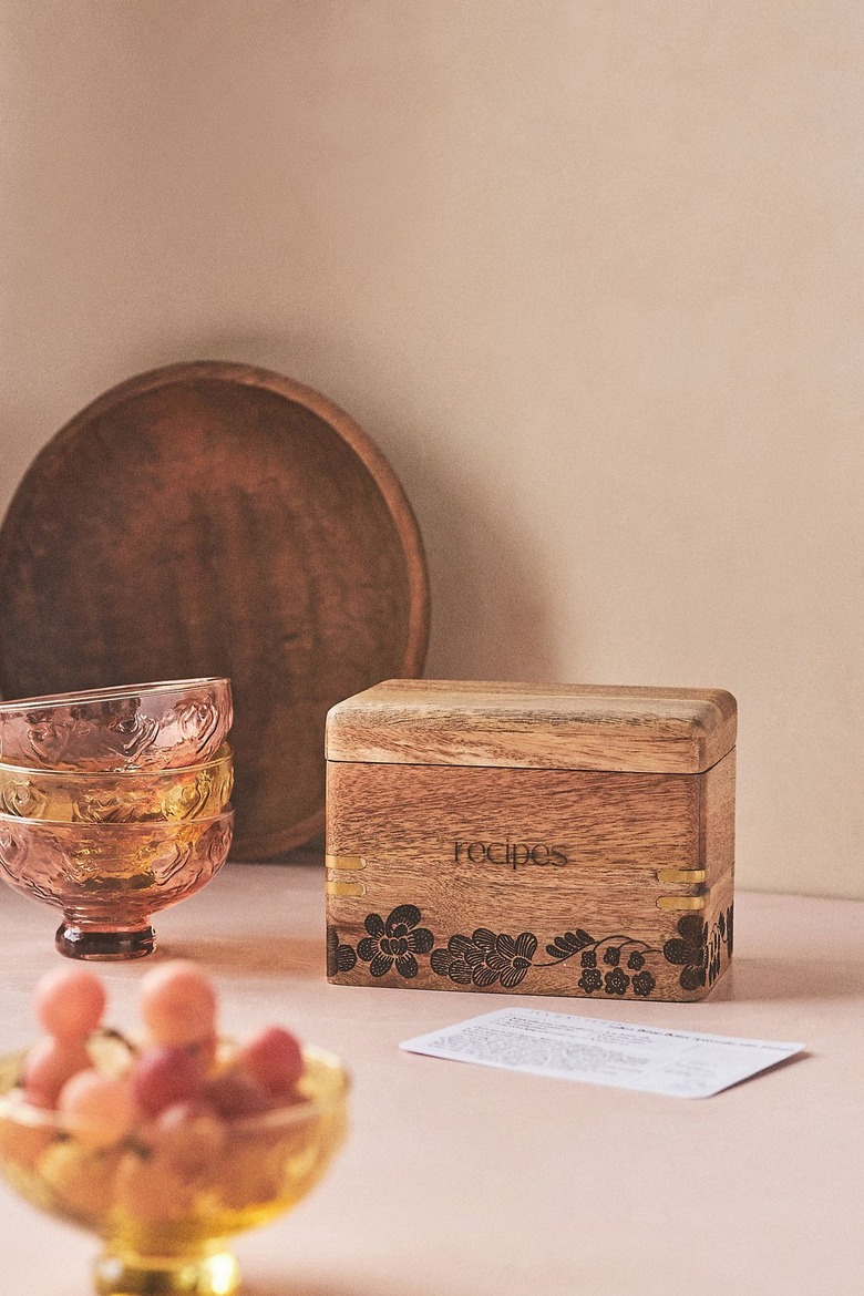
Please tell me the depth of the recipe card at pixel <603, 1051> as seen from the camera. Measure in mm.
I'd estimate 1041 millimeters.
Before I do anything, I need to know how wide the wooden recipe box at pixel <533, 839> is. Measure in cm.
Around 19.0 centimeters, I'd say.
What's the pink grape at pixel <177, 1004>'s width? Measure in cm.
I'd estimate 2.4 centimeters.
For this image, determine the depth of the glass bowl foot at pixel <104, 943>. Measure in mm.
1203 millimeters or so.
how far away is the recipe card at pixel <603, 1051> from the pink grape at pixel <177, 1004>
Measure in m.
I'd say 0.319 meters.
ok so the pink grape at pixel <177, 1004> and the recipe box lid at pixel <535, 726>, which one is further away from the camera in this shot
The recipe box lid lies farther out.
